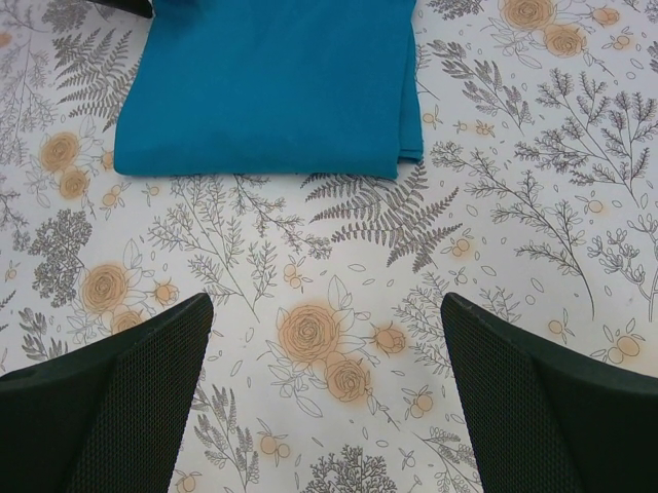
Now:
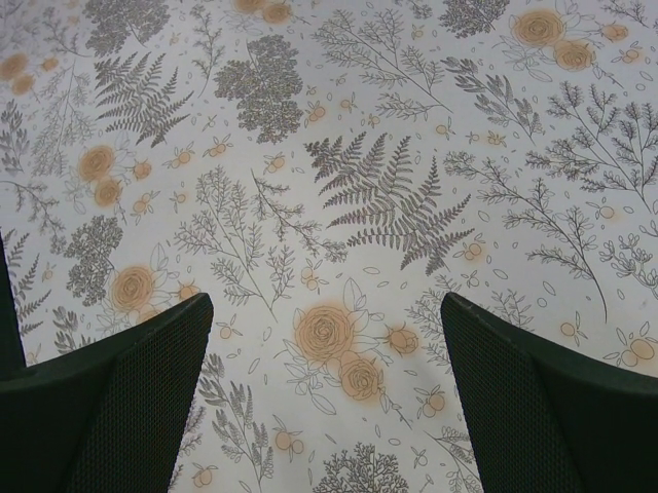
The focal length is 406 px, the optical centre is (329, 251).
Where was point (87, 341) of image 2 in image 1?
[59, 344]
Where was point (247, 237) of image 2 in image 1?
[226, 233]
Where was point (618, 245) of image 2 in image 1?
[606, 241]
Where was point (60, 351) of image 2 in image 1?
[28, 356]
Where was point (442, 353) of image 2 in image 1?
[430, 353]
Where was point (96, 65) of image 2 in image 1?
[54, 42]
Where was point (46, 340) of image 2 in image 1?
[13, 344]
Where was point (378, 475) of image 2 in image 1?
[366, 477]
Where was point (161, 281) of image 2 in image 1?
[136, 280]
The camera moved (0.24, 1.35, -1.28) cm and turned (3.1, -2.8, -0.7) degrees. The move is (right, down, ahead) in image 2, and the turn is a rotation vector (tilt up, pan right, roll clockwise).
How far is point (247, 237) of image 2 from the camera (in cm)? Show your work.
Match in image 1: (226, 233)
Lens distortion: small
Corrected for the turn = (226, 233) rotated by (-3.1, 2.8, 0.7) degrees = (247, 254)
Disparity in y = 254 - 237 = 17 px
Pixels from centre = 254 - 251 = 3 px
Depth = (focal length · move down - pixels from centre · move ahead) / disparity = (406 · 1.35 - 3 · (-1.28)) / 17 = (548.1 - (-3.84)) / 17 = 551.94 / 17 = 32.5 cm
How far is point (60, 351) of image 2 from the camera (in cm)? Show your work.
Match in image 1: (28, 356)
Lens distortion: small
Corrected for the turn = (28, 356) rotated by (-3.1, 2.8, 0.7) degrees = (52, 372)
Disparity in y = 372 - 351 = 21 px
Pixels from centre = 372 - 251 = 121 px
Depth = (focal length · move down - pixels from centre · move ahead) / disparity = (406 · 1.35 - 121 · (-1.28)) / 21 = (548.1 - (-154.88)) / 21 = 702.98 / 21 = 33.5 cm
